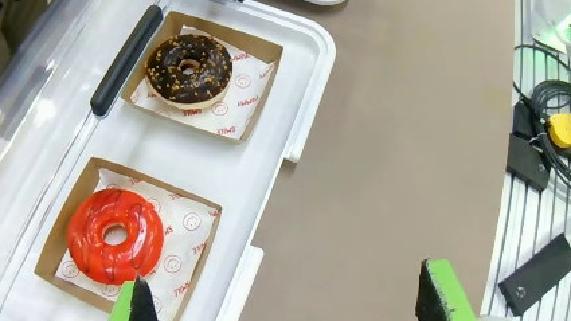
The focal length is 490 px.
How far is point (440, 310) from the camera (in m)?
0.115
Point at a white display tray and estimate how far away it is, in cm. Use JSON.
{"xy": [230, 173], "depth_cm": 50.5}
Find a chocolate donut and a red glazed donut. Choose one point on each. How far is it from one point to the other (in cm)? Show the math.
Chocolate donut: at (191, 66), depth ≈ 52.4 cm
Red glazed donut: at (106, 263), depth ≈ 42.2 cm
Difference in the image plane ≈ 20.4 cm
Depth difference = 52.4 − 42.2 = 10.2 cm
Total distance = √(difference in the image plane² + depth difference²) = √(20.4² + 10.2²) = 22.8 cm
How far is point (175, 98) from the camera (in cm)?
51.0
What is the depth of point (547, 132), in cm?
68.0
